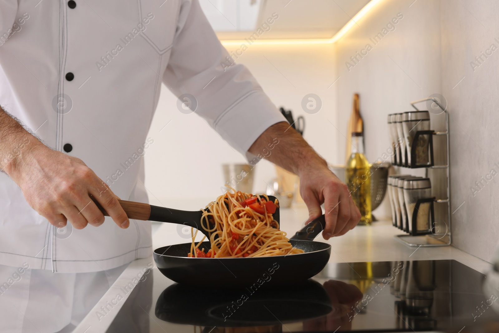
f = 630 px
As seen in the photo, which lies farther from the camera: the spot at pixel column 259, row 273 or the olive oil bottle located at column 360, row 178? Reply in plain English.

I'd go with the olive oil bottle located at column 360, row 178.

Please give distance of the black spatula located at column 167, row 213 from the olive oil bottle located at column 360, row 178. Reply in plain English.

It's about 771 millimeters.

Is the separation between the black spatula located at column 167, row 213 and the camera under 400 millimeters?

No

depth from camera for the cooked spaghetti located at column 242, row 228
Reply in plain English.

Roughly 1066 millimeters from the viewpoint.

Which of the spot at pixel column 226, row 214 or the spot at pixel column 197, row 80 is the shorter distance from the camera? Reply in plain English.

The spot at pixel column 226, row 214.

